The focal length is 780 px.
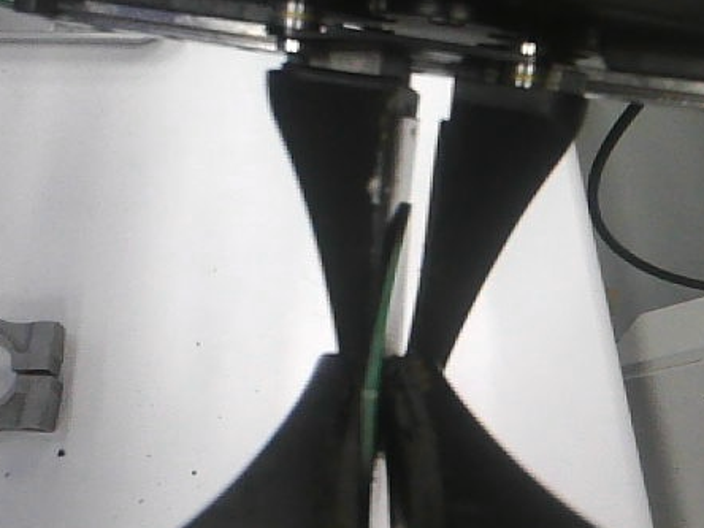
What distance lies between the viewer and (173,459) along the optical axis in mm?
291

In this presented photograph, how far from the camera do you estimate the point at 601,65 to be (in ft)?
0.414

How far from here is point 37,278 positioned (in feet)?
1.033

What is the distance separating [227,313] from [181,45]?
0.134 m

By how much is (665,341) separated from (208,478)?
688mm

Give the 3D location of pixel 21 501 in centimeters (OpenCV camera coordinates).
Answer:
(-11.6, 8.3, 28.3)

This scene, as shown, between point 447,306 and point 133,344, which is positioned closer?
point 447,306

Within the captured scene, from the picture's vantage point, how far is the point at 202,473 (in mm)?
289

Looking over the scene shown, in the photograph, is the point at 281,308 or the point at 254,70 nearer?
the point at 281,308

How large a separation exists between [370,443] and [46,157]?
0.270 m

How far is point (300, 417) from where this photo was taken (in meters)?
0.104

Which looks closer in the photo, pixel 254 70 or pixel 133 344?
pixel 133 344

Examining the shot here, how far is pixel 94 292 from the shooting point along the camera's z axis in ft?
1.029

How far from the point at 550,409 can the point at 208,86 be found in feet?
0.670

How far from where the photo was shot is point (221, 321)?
311 millimetres

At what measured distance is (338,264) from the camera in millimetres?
139

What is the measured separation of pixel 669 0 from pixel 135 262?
24.6 cm

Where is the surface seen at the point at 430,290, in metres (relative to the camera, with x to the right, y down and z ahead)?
(0.014, 0.005, 0.141)

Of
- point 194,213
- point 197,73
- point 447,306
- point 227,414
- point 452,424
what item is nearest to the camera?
point 452,424

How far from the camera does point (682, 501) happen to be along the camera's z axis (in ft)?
2.210

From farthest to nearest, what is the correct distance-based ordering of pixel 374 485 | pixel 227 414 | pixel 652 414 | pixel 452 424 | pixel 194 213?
pixel 652 414, pixel 194 213, pixel 227 414, pixel 374 485, pixel 452 424

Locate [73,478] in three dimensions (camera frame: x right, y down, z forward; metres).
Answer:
(-0.099, 0.076, 0.287)

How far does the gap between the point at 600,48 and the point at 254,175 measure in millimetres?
227
